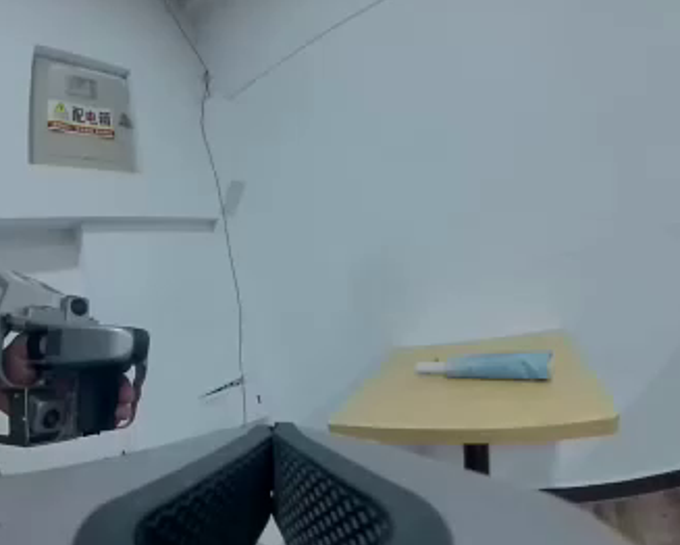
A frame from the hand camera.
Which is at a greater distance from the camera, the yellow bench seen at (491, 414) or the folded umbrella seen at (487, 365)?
Depth comparison of the yellow bench seen at (491, 414) and the folded umbrella seen at (487, 365): the farther is the folded umbrella.

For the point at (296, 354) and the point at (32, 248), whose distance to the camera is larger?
Of the point at (296, 354) and the point at (32, 248), the more distant from the viewpoint is the point at (296, 354).

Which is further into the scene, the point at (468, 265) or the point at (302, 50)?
Between the point at (302, 50) and the point at (468, 265), the one that lies farther from the camera is the point at (302, 50).

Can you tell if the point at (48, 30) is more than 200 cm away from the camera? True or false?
False

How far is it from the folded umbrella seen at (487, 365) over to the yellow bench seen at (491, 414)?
distance from the folded umbrella seen at (487, 365) to the yellow bench seen at (491, 414) is roughly 17.3 cm

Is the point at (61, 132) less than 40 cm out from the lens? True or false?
False

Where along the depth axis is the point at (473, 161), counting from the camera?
The point at (473, 161) appears at a camera distance of 106.1 cm.

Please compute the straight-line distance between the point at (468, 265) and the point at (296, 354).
The real-world distance between the point at (468, 265) and the point at (296, 354) is approximately 86.5 cm.

